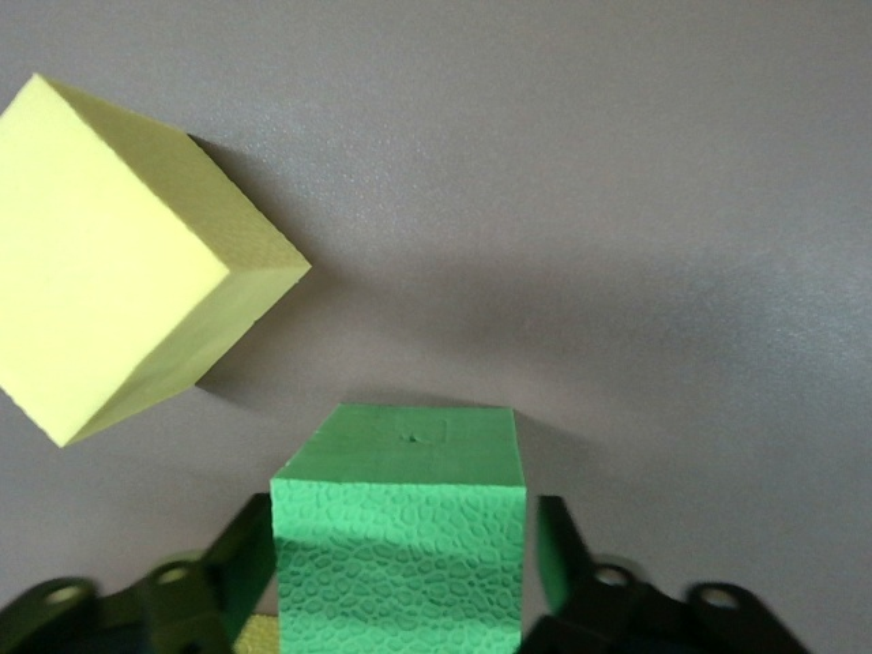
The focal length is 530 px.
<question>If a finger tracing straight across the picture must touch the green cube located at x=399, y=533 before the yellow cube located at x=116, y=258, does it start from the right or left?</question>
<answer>right</answer>
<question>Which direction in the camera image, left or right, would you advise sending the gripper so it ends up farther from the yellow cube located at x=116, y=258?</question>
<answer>right</answer>
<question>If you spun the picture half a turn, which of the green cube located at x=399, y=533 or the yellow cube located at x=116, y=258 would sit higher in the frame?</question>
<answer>the green cube</answer>
